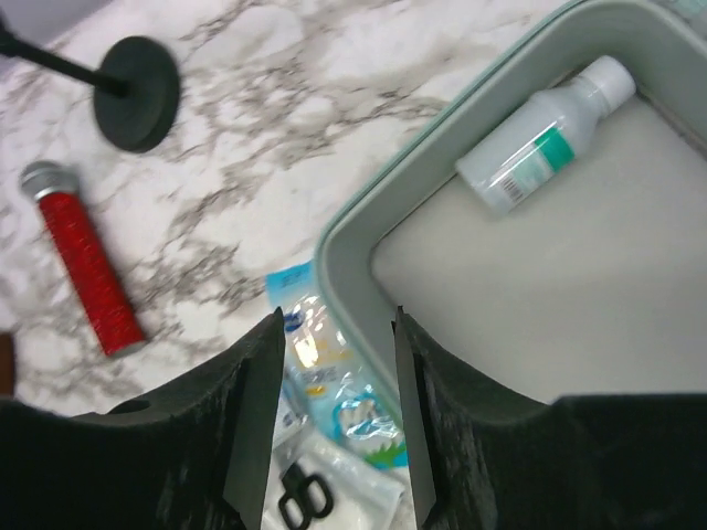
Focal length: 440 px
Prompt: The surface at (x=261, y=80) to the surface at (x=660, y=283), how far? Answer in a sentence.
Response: I get 341mm.

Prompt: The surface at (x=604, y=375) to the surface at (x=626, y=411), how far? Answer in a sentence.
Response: I get 279mm.

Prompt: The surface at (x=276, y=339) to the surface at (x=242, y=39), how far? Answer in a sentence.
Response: I get 349mm.

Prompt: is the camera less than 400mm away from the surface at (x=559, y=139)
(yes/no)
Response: Yes.

